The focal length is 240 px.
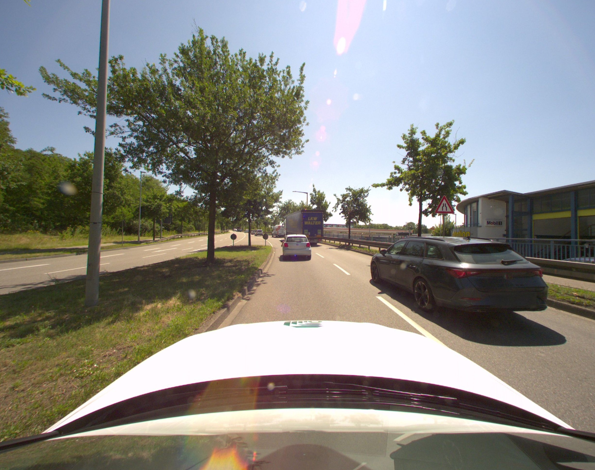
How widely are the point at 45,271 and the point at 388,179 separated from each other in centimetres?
1653

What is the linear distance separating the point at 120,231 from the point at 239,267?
4156 centimetres

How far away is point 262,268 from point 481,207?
23.5m

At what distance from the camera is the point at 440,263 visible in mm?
4157

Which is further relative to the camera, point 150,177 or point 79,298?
point 150,177

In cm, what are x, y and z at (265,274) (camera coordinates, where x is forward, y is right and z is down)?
(893, -122, 147)

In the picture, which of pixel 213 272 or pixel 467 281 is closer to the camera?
pixel 467 281

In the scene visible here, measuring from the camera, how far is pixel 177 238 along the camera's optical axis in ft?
143

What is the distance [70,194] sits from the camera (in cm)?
2026

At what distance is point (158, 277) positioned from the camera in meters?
7.80

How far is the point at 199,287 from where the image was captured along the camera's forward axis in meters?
5.99

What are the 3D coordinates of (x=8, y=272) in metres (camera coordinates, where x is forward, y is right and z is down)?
(10.09, -12.18, 1.58)

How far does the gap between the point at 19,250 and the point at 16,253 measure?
2.95 metres

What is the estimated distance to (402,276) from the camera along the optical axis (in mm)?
5471

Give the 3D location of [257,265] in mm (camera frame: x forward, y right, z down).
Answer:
(9807, -1647, 1257)

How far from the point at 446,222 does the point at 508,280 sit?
4233cm

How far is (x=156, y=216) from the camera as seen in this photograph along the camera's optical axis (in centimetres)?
3057

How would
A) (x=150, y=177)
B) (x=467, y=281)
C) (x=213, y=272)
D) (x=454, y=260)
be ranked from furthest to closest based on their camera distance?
1. (x=150, y=177)
2. (x=213, y=272)
3. (x=454, y=260)
4. (x=467, y=281)

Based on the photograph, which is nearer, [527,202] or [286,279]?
[286,279]

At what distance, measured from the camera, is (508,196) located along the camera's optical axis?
69.8ft

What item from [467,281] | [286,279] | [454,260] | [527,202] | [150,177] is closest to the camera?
[467,281]

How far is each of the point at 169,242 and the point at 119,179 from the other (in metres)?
12.9

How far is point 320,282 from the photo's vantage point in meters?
7.28
